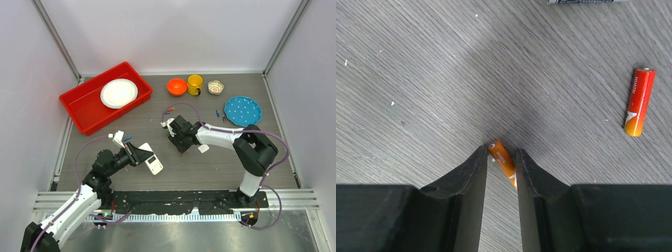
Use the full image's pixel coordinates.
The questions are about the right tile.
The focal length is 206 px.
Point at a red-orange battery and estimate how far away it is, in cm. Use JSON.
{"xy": [639, 101], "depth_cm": 12.4}
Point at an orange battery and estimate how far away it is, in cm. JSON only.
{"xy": [503, 157], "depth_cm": 14.4}
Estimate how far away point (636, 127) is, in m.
0.13
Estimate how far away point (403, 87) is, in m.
0.13
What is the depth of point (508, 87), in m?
0.13
